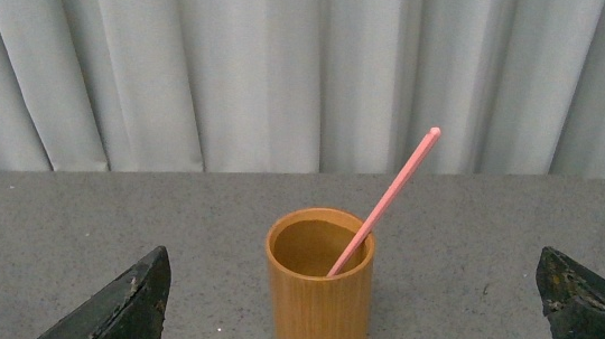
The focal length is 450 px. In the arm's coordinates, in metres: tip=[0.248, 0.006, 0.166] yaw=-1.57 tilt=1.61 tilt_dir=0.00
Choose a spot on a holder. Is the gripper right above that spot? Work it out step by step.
Holder: pixel (322, 298)
Going straight down, the gripper lands: below the picture
Offset right in the picture ≈ -0.003 m
Offset up in the picture ≈ 0.152 m
Picture right, in the arm's axes = (cos(yaw), sin(yaw)) = (cos(-1.57), sin(-1.57)) = (0.001, -1.000)
Picture up, in the arm's axes = (-sin(yaw), cos(yaw)) = (1.000, 0.001)
Move = offset right · picture right + offset up · picture up = -0.003 · (0.001, -1.000) + 0.152 · (1.000, 0.001) = (0.152, 0.003) m
Goal = tip + move = (0.248, 0.006) + (0.152, 0.003) = (0.400, 0.009) m
Distance to move = √(0.152² + 0.003²) = 0.152 m
Lined up (within 0.02 m)? 0.152 ≥ 0.02, so no
